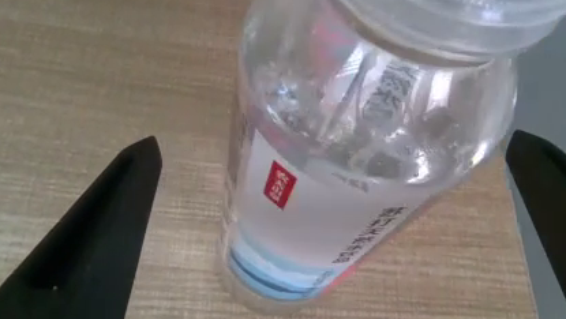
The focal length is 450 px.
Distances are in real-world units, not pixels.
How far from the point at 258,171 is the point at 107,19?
0.709 feet

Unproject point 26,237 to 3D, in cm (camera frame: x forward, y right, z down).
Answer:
(20.4, -11.8, 3.6)

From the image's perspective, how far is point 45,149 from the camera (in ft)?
0.740

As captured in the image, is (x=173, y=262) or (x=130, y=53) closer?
(x=173, y=262)

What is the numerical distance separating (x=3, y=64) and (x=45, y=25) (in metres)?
0.034

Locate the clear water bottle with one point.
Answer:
(364, 132)

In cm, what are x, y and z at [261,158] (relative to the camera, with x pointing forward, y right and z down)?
(9.5, -0.5, 0.0)

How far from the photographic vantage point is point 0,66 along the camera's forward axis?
241 millimetres

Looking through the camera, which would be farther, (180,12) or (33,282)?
(180,12)

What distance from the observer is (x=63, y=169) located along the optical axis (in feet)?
0.731

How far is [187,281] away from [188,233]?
0.078 ft

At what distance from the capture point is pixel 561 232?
9.4 centimetres

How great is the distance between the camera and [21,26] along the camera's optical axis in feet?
0.837

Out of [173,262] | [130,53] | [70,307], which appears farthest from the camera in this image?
[130,53]

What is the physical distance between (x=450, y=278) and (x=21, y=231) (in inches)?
8.54

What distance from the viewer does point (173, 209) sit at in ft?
0.736

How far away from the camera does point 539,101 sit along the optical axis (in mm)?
1390

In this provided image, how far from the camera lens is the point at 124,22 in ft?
0.890
